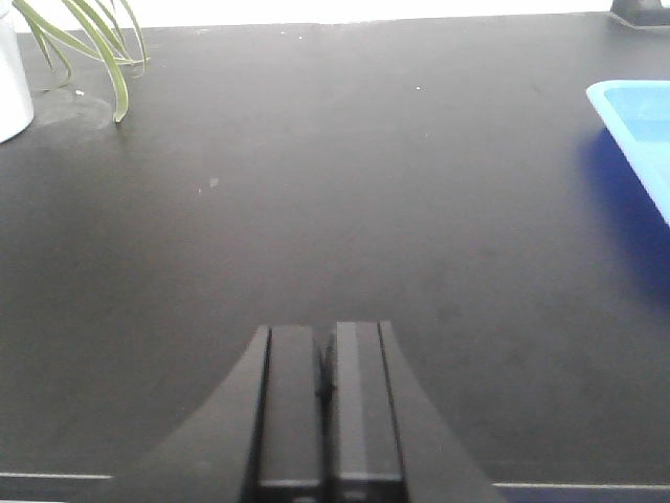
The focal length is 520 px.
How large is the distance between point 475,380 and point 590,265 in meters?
0.126

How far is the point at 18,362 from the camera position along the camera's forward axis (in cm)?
29.1

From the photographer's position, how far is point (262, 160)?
46.7cm

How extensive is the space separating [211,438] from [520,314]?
0.259 metres

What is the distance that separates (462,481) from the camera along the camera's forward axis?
2.70 inches

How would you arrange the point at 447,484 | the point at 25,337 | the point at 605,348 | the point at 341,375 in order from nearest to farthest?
the point at 447,484 → the point at 341,375 → the point at 605,348 → the point at 25,337

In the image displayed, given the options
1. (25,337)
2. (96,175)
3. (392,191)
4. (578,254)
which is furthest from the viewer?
(96,175)

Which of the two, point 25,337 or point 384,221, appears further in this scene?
point 384,221

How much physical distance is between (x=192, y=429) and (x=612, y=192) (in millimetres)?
402

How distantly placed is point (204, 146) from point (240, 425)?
44.3cm

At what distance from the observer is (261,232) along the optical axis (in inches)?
14.97

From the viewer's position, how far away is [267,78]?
0.636 metres

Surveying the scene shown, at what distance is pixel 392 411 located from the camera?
85 mm

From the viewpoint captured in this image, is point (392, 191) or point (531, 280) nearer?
point (531, 280)

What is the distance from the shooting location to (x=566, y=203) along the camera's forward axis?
15.25 inches

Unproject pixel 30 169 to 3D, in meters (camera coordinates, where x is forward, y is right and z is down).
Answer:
(0.477, -0.268, -0.056)

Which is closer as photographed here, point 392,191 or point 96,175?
point 392,191

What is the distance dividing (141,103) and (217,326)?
0.377 metres

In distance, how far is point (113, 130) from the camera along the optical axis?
535mm

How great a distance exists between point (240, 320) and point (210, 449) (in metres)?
0.238

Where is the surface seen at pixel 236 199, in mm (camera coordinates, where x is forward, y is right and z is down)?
(417, -70, -24)

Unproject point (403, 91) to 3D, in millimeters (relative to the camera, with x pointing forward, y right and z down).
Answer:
(578, 90, -154)

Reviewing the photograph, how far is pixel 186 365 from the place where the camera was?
284mm
